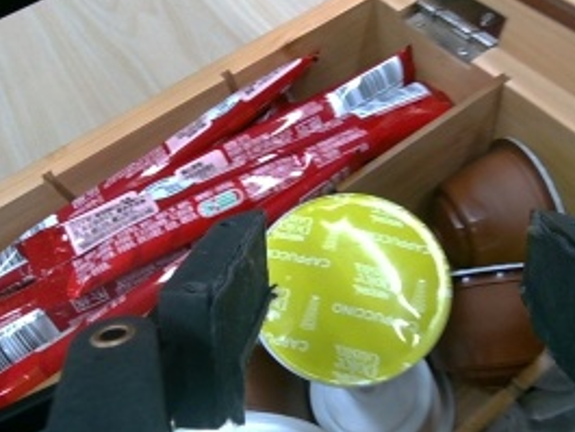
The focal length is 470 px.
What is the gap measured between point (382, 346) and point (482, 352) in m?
0.039

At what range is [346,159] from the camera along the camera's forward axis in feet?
0.460

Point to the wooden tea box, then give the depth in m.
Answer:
(439, 150), 0.153 m

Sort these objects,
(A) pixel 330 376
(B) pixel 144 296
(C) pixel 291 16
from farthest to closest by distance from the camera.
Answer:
(C) pixel 291 16
(B) pixel 144 296
(A) pixel 330 376

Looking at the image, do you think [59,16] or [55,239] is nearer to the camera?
[55,239]

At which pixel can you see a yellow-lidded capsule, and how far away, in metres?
[356,285], 0.121 metres

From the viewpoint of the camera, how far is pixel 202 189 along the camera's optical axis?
0.484 ft

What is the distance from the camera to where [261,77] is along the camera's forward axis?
18.2 centimetres

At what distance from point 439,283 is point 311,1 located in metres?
0.254

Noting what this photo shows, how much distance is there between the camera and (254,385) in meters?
0.135

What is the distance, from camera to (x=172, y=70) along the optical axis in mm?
306

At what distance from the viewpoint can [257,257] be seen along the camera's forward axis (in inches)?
3.20

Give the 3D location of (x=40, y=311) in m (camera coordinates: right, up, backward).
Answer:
(-0.068, -0.027, -0.143)

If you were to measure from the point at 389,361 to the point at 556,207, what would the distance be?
72 mm

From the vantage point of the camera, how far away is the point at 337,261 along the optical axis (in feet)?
0.410

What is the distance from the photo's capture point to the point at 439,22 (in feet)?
0.560

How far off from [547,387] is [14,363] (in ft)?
0.455

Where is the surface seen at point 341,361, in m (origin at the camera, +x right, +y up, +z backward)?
(0.013, -0.035, -0.114)
